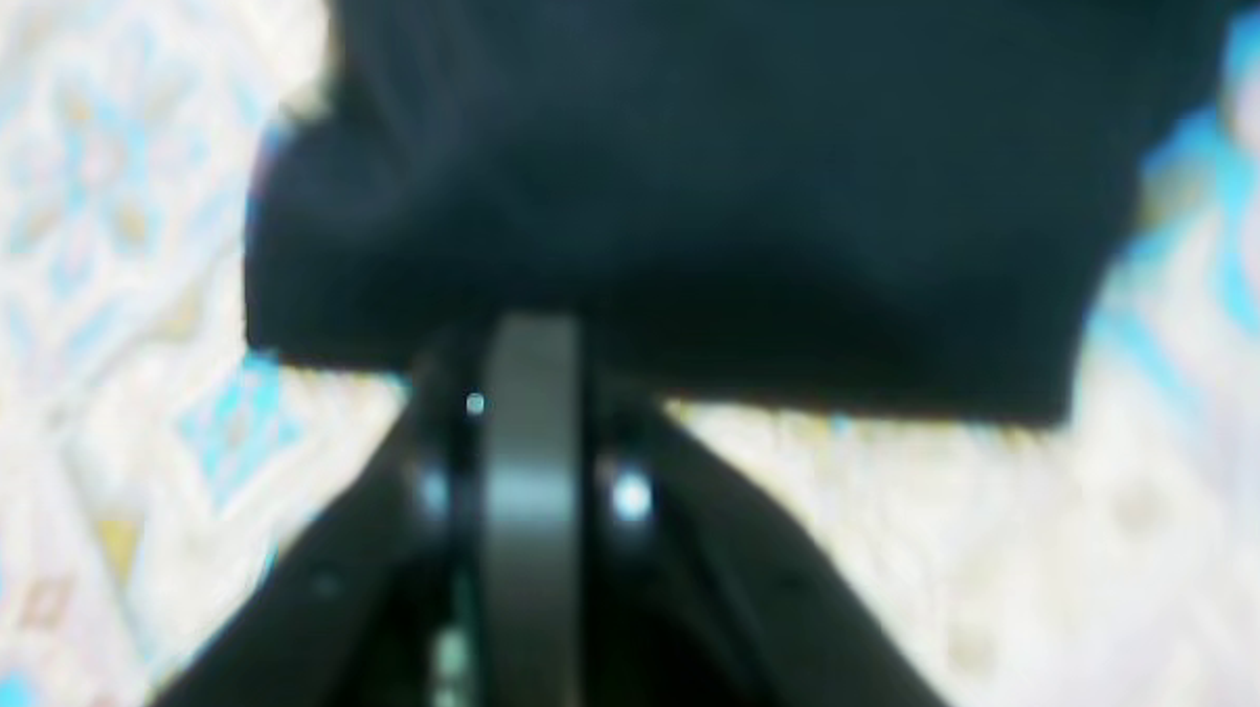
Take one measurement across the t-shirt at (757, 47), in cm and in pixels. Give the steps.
True span ~ 18.7 cm
Edge pixels: (336, 21), (1219, 77)
Span in the image = sqrt((1219 - 336)**2 + (77 - 21)**2) = 885 px
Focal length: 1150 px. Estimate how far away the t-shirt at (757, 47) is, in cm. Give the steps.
Distance = focal length * true span / span in the image = 1150 * 18.7 / 885 = 24.3 cm
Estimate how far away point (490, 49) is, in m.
0.252
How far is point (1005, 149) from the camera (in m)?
0.205
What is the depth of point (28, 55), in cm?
31.5
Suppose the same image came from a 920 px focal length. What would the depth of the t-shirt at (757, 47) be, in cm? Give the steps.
Distance = focal length * true span / span in the image = 920 * 18.7 / 885 = 19.4 cm
